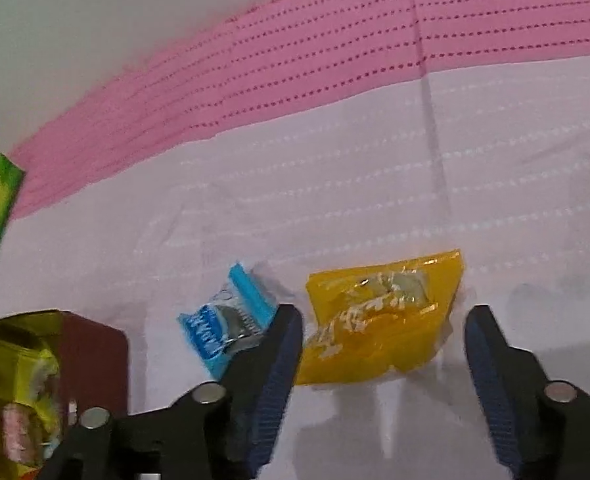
* **point [303, 92] camera distance (millimetres):** 248
* **farthest of point [237, 374] and point [349, 65]:** point [349, 65]
* **point [230, 35] distance from viewpoint (millimetres):** 316
* **point [311, 423] or point [155, 203] nearer camera:** point [311, 423]
* **point [566, 196] camera depth (millimetres):** 145
* **true distance point [155, 203] to point [311, 423] (millimetres):** 180
* **point [349, 65] ↔ point [230, 35] distance (millimetres):** 137
